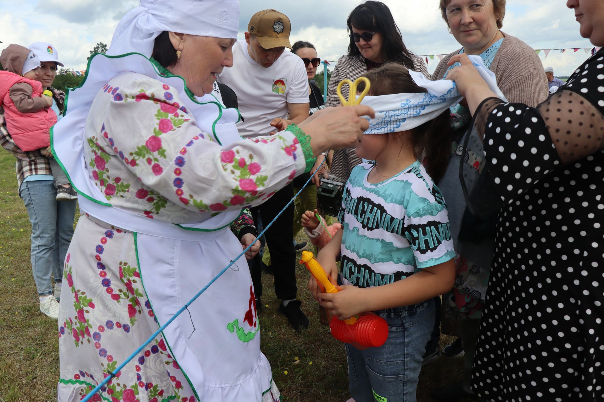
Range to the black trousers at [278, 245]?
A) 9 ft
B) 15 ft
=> A
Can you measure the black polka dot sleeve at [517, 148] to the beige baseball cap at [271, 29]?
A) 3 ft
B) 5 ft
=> B
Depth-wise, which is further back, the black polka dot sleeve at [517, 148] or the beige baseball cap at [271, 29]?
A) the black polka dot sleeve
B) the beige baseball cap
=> B
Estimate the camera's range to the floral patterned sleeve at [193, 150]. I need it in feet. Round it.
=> 4 ft
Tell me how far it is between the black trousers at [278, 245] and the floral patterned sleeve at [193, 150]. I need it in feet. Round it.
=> 5 ft
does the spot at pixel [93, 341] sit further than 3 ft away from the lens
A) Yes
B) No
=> A
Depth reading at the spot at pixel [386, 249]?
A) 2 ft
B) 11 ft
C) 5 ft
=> C
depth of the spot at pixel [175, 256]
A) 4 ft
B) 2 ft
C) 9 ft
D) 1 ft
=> A
